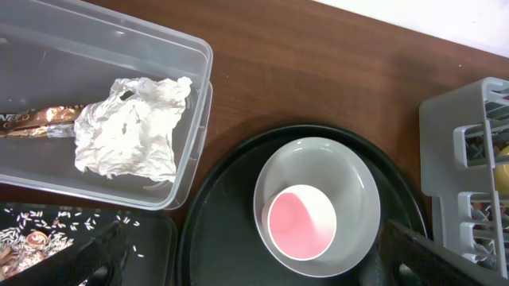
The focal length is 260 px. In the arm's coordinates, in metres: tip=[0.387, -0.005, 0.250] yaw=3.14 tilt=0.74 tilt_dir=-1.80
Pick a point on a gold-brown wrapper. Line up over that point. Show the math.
Gold-brown wrapper: pixel (36, 123)
Going straight down, the gripper lands at: (214, 217)
Error right in the image: about -0.210 m
Error up in the image: about 0.104 m
Image right, in the arm's axes = (cos(yaw), sin(yaw)) = (cos(3.14), sin(3.14)) = (-1.000, 0.002)
Image up, in the arm's axes = (-sin(yaw), cos(yaw)) = (-0.002, -1.000)
Move = error right * image right + error up * image up = -0.210 * (-1.000, 0.002) + 0.104 * (-0.002, -1.000) = (0.210, -0.104) m
Goal = tip + move = (0.387, -0.005) + (0.210, -0.104) = (0.597, -0.109) m
Length of the move = sqrt(0.210^2 + (-0.104)^2) = 0.234 m
Lined up before moving (within 0.02 m)? 0.234 >= 0.02, so no
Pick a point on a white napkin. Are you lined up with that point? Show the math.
White napkin: pixel (130, 126)
Going straight down, the gripper lands at: (214, 217)
Error right in the image: about -0.102 m
Error up in the image: about 0.101 m
Image right, in the arm's axes = (cos(yaw), sin(yaw)) = (cos(3.14), sin(3.14)) = (-1.000, 0.002)
Image up, in the arm's axes = (-sin(yaw), cos(yaw)) = (-0.002, -1.000)
Move = error right * image right + error up * image up = -0.102 * (-1.000, 0.002) + 0.101 * (-0.002, -1.000) = (0.102, -0.101) m
Goal = tip + move = (0.387, -0.005) + (0.102, -0.101) = (0.489, -0.106) m
Length of the move = sqrt(0.102^2 + (-0.101)^2) = 0.144 m
Lined up (within 0.02 m)? 0.144 >= 0.02, so no
